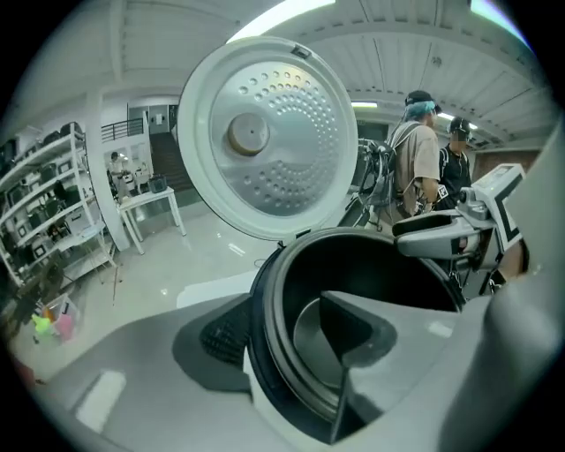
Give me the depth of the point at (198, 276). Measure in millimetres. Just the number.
1252
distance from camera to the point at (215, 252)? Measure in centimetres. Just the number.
160.8
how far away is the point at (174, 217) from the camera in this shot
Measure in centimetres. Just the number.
207.4
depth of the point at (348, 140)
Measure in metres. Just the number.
0.196
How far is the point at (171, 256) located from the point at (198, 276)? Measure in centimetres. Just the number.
63.2
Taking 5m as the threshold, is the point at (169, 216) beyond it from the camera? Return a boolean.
false
